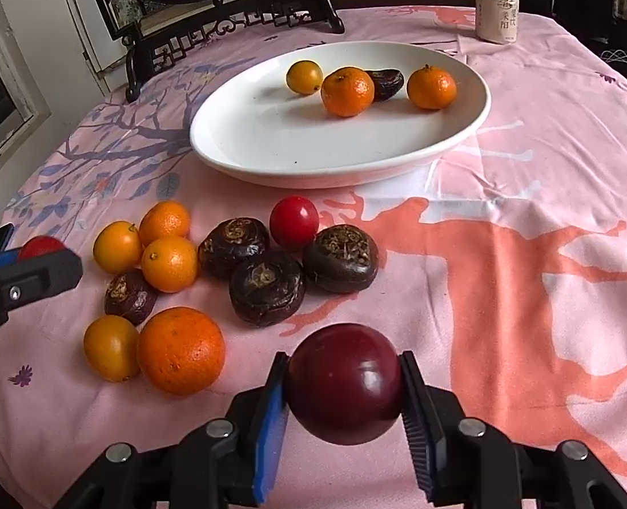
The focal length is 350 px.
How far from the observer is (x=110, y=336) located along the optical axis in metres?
0.167

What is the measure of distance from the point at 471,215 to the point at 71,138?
0.612m

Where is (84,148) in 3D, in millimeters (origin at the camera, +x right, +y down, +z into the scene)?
(-361, -169, 447)

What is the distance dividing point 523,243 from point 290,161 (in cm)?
17.4

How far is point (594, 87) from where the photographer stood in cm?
27.3

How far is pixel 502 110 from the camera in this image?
26.7 centimetres

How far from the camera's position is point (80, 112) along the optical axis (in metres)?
1.183

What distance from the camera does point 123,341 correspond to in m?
0.169

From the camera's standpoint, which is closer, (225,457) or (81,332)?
(225,457)

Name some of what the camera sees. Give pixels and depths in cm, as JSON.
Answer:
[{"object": "drink can", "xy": [497, 12], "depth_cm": 35.7}, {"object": "large orange", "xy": [180, 349], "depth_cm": 14.8}, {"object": "pink tablecloth", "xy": [580, 174], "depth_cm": 20.1}, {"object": "darker red plum", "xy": [344, 383], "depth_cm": 9.2}, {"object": "white plate", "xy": [260, 141], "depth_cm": 29.1}]

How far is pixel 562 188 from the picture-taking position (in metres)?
0.198

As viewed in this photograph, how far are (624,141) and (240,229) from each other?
33.1cm

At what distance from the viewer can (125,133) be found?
42.2 cm

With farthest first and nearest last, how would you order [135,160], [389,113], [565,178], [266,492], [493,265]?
[135,160] > [389,113] > [565,178] > [493,265] > [266,492]

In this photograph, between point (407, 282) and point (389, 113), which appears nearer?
point (407, 282)

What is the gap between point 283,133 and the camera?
0.292 m

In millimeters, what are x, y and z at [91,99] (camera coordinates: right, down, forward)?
(-995, -692, 1217)

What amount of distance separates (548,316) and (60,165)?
2.028 feet
